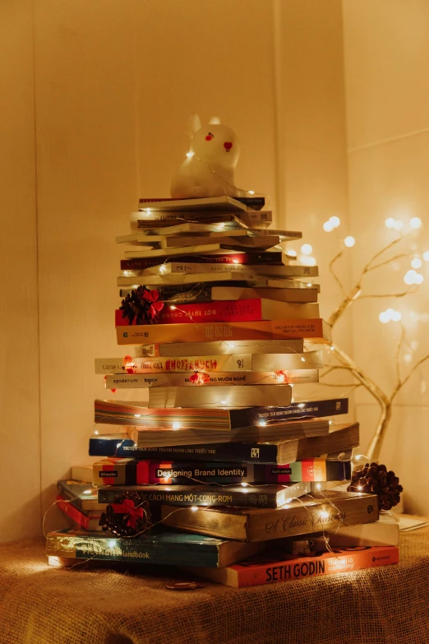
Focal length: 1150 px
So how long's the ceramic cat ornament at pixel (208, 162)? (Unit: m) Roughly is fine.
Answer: 0.1 meters
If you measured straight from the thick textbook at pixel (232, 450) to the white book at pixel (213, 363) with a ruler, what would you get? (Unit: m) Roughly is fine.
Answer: 0.1 meters
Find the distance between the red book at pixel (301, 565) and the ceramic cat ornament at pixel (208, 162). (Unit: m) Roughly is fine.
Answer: 0.5 meters
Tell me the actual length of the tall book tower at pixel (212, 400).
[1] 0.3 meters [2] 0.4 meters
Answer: 2
